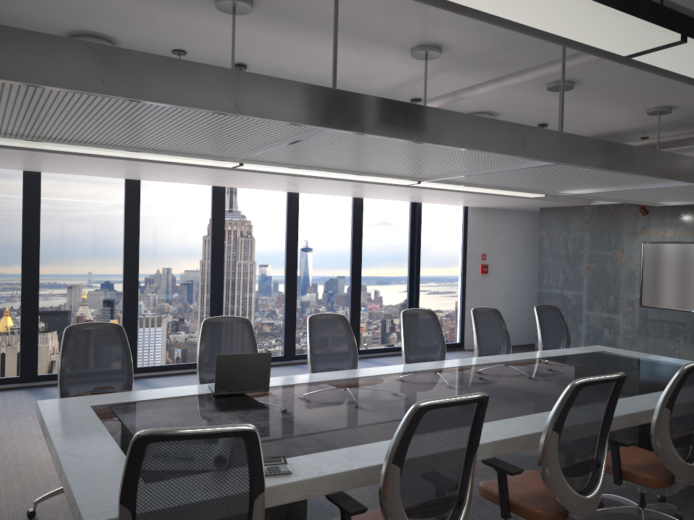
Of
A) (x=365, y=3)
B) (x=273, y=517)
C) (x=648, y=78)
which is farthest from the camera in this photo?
(x=648, y=78)

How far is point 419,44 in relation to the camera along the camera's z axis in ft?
15.4

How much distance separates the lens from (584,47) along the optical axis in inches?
122

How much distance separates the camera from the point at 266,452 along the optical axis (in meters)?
2.88

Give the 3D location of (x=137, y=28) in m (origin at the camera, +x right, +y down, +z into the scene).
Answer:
(-1.58, -1.74, 4.52)

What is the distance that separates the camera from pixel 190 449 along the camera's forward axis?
6.48 ft

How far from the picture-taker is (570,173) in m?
4.30

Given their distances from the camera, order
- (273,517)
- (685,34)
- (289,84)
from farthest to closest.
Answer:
1. (273,517)
2. (289,84)
3. (685,34)

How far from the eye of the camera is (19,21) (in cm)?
443

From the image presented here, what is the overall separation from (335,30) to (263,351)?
21.3 ft

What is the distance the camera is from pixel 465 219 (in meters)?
10.7

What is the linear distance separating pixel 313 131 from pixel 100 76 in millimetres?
1043

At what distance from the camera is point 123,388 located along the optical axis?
13.8ft

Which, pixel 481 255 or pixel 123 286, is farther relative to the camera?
pixel 481 255

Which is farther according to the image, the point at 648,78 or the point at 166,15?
the point at 648,78

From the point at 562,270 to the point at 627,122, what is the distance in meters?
3.30

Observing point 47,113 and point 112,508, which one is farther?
point 47,113

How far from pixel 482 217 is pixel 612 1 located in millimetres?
9218

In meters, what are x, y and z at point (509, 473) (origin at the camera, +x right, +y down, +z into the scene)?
(0.81, 1.07, 3.00)

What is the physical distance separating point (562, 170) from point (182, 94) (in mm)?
2736

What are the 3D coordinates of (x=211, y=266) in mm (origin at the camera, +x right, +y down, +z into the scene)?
(-1865, 89, 8292)

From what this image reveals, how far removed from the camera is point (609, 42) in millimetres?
2034

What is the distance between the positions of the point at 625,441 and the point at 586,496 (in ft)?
2.47
